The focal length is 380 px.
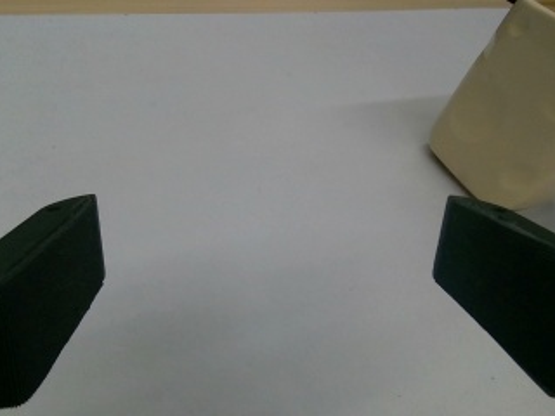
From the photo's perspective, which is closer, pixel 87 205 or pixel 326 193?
pixel 87 205

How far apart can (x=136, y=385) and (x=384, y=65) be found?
34.9 centimetres

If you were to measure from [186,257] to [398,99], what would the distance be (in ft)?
0.80

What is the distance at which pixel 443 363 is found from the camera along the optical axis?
0.19m

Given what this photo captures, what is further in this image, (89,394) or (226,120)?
(226,120)

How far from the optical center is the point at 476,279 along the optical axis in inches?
3.55

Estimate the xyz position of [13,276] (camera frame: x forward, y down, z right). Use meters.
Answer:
(0.059, 0.012, -0.045)

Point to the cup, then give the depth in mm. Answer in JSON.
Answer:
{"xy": [522, 111], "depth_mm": 226}

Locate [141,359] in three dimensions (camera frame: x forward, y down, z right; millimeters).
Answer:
(163, 68, -61)

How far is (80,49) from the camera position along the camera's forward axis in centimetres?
29.7

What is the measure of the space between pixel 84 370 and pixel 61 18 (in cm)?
31.3

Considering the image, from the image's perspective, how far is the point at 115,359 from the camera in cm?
16.0

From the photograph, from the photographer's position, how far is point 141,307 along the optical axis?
6.98 inches

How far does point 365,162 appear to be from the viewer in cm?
28.0

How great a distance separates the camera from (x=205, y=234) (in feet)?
0.69

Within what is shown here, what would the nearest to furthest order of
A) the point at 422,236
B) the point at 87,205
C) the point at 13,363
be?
the point at 13,363
the point at 87,205
the point at 422,236

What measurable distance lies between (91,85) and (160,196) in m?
0.12

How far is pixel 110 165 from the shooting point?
22.7 centimetres
